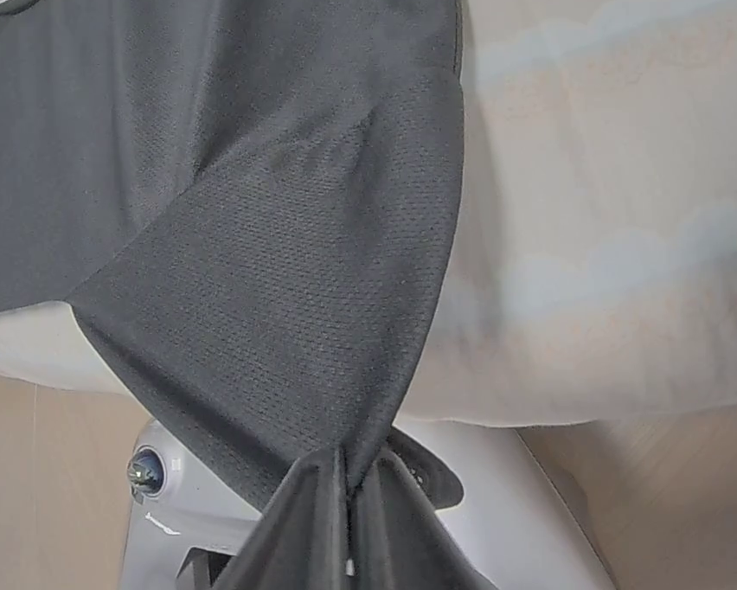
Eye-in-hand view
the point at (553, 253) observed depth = 12.8 cm
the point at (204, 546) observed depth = 38.9 cm
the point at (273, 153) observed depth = 15.4 cm
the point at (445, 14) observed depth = 14.2 cm
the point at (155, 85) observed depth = 20.4 cm
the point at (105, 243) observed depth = 21.1 cm
